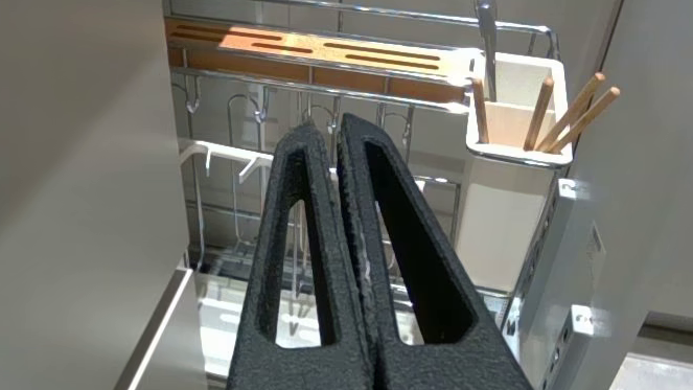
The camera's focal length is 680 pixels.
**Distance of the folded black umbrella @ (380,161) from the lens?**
I don't see any folded black umbrella in this image.

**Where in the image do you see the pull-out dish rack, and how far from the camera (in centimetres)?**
(340,65), 62.9 cm

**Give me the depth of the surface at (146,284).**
51.7 cm

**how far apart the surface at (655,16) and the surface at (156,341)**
51.5 cm

